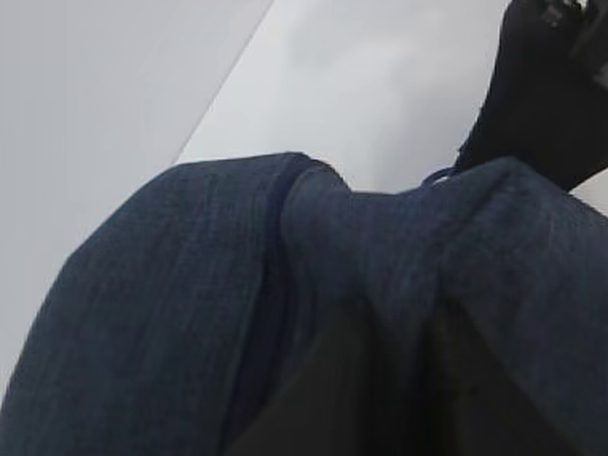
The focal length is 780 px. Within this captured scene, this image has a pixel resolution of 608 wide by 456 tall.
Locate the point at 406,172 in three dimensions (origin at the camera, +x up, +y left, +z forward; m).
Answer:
(0.026, -0.049, 0.378)

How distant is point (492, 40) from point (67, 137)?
0.230 metres

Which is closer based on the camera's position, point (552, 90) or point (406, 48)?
point (552, 90)

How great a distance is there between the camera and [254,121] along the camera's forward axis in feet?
1.445

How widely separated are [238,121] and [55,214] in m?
0.109

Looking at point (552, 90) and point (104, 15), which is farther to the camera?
point (104, 15)

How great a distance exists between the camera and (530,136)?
21.2 cm

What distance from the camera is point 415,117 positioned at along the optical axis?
38.8 centimetres

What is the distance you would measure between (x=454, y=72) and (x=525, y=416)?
1.057ft

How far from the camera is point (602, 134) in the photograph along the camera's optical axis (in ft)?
0.674

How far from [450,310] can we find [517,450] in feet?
0.123

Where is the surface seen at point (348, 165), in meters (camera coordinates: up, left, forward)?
(0.032, -0.023, 0.398)

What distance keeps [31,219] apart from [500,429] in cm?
38.7

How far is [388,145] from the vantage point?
0.389 meters

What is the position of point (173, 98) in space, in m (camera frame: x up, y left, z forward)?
(0.077, 0.077, 0.470)

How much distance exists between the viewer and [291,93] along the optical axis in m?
0.436

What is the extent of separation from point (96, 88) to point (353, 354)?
1.195 ft

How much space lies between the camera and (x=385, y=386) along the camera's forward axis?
4.19 inches

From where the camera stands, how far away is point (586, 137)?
20.7 centimetres

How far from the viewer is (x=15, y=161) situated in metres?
0.415

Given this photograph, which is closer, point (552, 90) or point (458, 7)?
point (552, 90)
